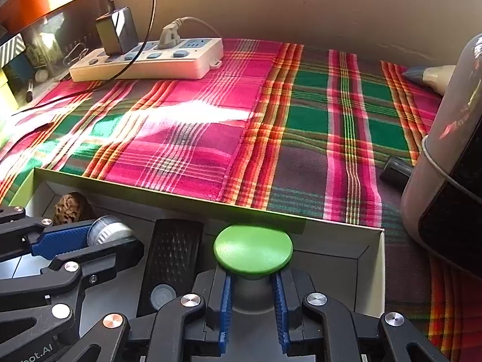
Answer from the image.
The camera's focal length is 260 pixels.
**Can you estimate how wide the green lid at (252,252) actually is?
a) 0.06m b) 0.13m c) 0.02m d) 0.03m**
d)

